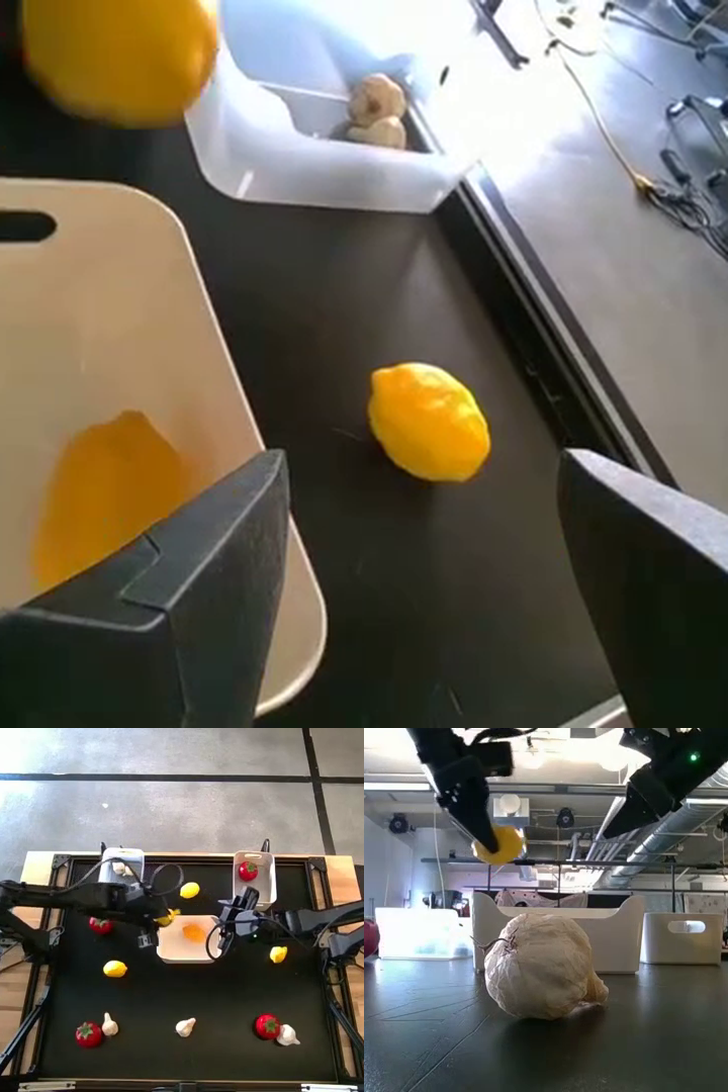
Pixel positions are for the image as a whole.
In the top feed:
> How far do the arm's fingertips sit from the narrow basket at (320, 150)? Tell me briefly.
From the end effector fingertips to the narrow basket at (320, 150) it is 30.9 cm.
